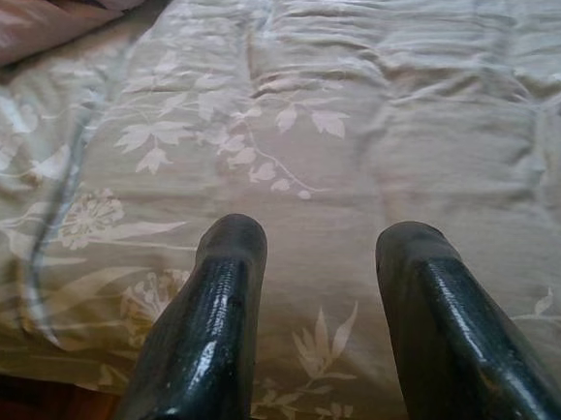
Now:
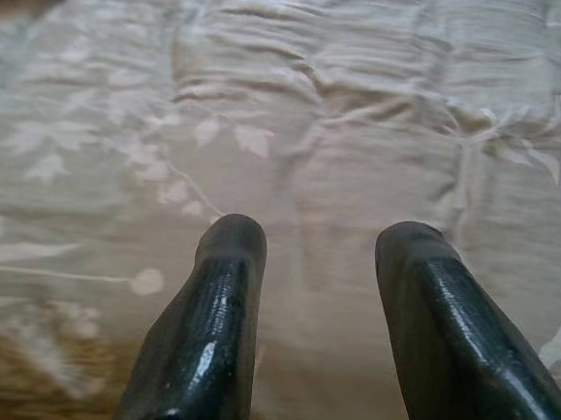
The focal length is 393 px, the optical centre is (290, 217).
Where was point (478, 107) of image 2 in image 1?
[549, 74]
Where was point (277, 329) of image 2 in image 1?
[369, 287]
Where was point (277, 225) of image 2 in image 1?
[360, 195]
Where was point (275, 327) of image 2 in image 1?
[367, 285]
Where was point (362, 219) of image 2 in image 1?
[441, 185]
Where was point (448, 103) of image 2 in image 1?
[516, 73]
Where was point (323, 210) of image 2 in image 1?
[401, 179]
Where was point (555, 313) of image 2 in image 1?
out of view
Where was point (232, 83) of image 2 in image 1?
[304, 76]
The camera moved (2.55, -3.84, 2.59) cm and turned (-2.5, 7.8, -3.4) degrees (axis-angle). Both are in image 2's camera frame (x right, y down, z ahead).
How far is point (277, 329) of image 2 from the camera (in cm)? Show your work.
Match in image 1: (369, 287)
Lens distortion: small
With the camera's turn undone = (369, 287) rotated by (2.5, -7.8, 3.4) degrees = (311, 271)
Shift in y = 271 - 329 = -58 px
Pixels from centre = 271 - 217 = 54 px
Depth = (focal length * move down - pixels from centre * move ahead) / shift = (393 * (-3.84) - 54 * 2.59) / (-58) = (-1509.12 - 139.86) / (-58) = -1648.98 / (-58) = 28.4 cm
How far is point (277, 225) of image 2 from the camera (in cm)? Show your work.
Match in image 1: (360, 195)
Lens distortion: small
With the camera's turn undone = (360, 195) rotated by (2.5, -7.8, 3.4) degrees = (308, 181)
Shift in y = 181 - 225 = -44 px
Pixels from centre = 181 - 217 = -36 px
Depth = (focal length * move down - pixels from centre * move ahead) / shift = (393 * (-3.84) - (-36) * 2.59) / (-44) = (-1509.12 - (-93.24)) / (-44) = -1415.88 / (-44) = 32.2 cm
